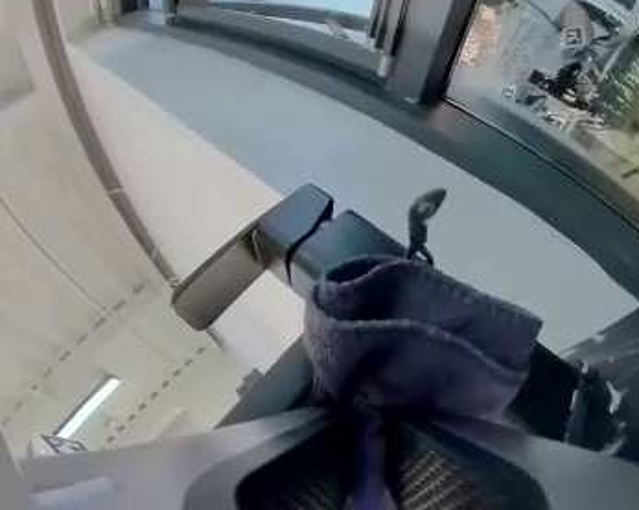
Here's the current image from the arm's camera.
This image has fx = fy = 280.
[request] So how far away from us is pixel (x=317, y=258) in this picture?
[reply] Roughly 13.3 centimeters.
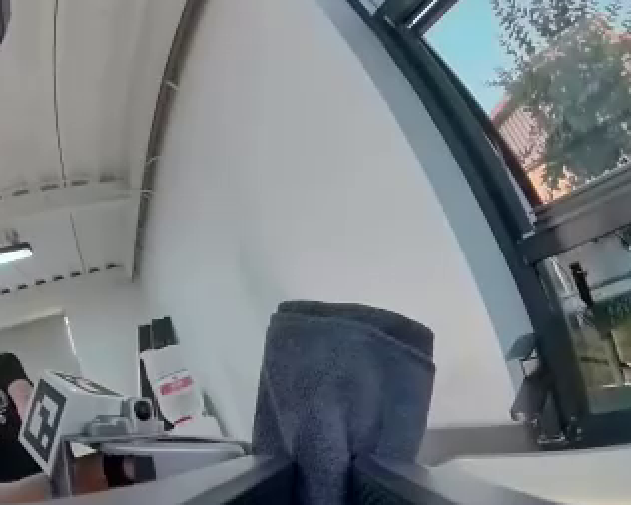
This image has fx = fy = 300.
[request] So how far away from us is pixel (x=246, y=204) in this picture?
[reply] Roughly 121.7 centimeters.
